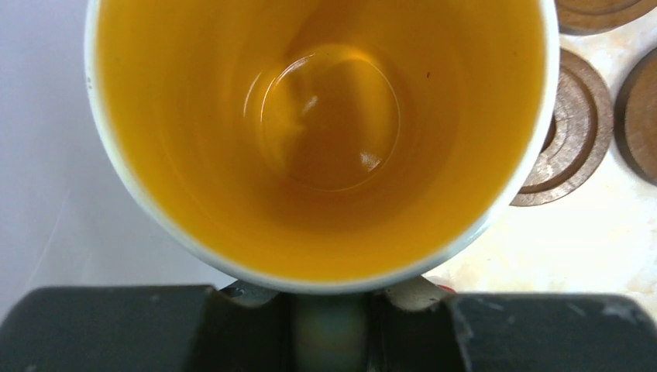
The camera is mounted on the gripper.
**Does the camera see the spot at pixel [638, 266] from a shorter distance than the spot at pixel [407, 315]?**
No

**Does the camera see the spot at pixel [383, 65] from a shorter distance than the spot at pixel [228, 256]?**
No

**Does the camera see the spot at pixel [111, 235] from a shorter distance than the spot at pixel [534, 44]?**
No

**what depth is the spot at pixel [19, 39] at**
10.4 in

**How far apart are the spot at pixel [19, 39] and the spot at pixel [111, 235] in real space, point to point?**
6.8 in

